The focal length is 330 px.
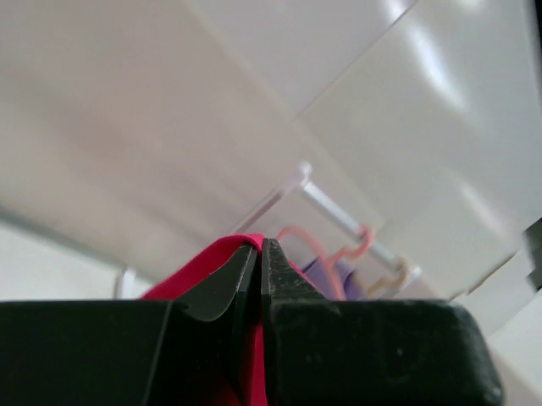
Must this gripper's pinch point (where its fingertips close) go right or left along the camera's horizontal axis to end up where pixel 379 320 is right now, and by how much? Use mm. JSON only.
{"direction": "right", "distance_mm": 16}

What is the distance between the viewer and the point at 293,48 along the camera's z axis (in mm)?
709

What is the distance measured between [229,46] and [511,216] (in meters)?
1.359

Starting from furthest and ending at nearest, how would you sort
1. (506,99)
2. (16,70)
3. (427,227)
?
(427,227) > (506,99) > (16,70)

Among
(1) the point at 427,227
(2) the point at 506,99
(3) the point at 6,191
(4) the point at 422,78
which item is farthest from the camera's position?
(1) the point at 427,227

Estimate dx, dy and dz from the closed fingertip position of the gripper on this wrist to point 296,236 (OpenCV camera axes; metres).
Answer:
(0.077, 0.070, 0.854)

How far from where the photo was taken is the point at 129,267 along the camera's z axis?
2.609ft

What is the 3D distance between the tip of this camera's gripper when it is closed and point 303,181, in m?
0.426

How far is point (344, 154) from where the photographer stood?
91.0cm

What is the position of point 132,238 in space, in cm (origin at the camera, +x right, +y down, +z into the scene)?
(-35.1, 7.6, 82.2)

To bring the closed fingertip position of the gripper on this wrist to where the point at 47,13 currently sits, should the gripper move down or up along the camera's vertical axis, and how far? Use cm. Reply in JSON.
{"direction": "up", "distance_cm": 33.4}

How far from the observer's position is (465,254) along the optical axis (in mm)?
1411

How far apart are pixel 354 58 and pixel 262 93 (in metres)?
0.236

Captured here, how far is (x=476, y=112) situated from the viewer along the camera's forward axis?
1002 millimetres

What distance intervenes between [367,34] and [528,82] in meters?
0.627

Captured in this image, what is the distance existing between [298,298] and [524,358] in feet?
6.941

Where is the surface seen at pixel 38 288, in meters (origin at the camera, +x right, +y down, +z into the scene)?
(-0.425, 0.147, 0.593)

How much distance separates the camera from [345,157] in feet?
3.014

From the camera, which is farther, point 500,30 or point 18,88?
point 500,30

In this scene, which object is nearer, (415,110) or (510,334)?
(415,110)

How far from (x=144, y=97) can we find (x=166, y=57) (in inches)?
3.57

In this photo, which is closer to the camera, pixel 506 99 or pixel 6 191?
pixel 6 191

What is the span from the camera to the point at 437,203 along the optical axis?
116.5cm

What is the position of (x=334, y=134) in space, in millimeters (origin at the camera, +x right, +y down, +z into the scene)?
(158, -193, 865)

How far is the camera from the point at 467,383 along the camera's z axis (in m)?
0.029

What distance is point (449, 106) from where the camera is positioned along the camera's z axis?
953 mm

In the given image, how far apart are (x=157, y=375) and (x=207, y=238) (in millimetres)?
885
